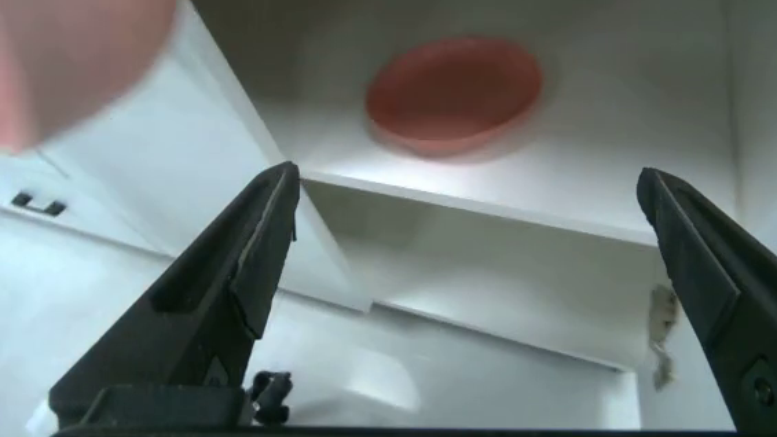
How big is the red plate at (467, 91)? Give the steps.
Actual size ≈ 16.7 cm
Opposite edges: (373, 122), (540, 67)
Size in the image = √((540 - 373)² + (122 - 67)²) = 176 px
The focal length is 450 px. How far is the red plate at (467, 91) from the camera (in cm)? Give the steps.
Depth = focal length × actual size / size in the image = 450 × 16.7 / 176 = 42.7 cm
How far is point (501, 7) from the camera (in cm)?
52.1
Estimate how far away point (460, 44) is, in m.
0.47
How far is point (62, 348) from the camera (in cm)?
83.5
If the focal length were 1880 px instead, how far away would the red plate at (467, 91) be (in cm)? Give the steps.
Depth = focal length × actual size / size in the image = 1880 × 16.7 / 176 = 178.4 cm
